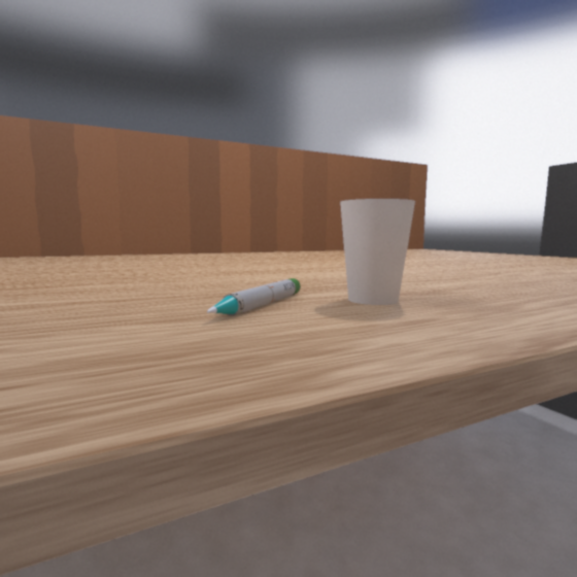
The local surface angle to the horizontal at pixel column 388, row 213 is 84°.
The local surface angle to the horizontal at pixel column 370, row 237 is 84°.
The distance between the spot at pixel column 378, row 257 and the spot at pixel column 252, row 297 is 11.8 centimetres.
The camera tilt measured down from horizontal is 9°.
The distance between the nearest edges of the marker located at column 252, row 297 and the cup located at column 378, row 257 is 5.1 centimetres.
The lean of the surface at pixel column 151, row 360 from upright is 90°.
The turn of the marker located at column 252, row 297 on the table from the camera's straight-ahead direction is 25°.
